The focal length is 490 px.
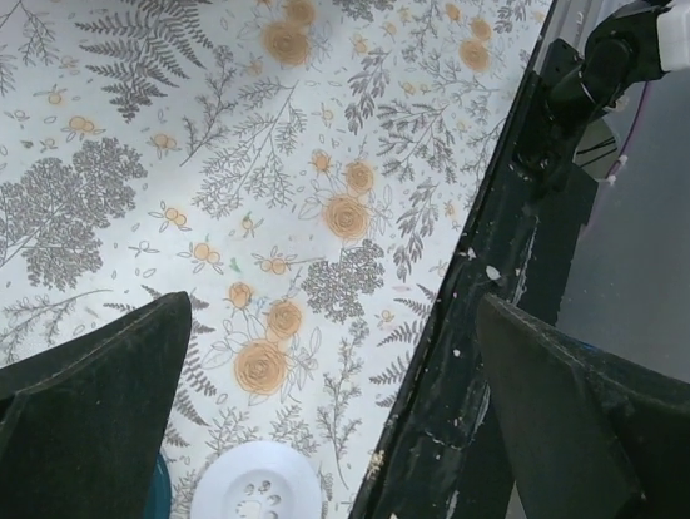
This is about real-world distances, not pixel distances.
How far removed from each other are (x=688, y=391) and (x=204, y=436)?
32.5cm

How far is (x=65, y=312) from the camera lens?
329 mm

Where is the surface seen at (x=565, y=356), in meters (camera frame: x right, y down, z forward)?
(0.043, 0.019, 0.096)

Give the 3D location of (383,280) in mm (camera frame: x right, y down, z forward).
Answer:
(34, 18, 431)

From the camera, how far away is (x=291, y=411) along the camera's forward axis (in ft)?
1.227

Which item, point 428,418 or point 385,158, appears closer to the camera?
point 428,418

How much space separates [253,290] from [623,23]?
0.408 meters

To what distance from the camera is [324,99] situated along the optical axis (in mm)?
449

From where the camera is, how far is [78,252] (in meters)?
0.340

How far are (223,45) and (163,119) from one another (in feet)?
0.300

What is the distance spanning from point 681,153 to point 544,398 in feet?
2.336

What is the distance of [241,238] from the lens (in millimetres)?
389

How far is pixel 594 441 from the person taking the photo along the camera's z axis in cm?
8.4

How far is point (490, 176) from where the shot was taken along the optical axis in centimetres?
51.0

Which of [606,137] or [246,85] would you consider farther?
[606,137]

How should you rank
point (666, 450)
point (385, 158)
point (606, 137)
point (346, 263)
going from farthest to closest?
point (606, 137) → point (385, 158) → point (346, 263) → point (666, 450)

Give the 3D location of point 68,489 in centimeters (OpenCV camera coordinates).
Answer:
(-4.8, 4.0, 8.4)

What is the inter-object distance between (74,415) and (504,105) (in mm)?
543

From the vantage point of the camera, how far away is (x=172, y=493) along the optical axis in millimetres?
331

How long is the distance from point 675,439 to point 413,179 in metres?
0.416

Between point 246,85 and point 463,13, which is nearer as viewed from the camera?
point 246,85

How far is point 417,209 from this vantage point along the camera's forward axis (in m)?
0.462

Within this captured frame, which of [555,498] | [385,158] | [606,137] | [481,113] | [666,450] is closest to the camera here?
[666,450]
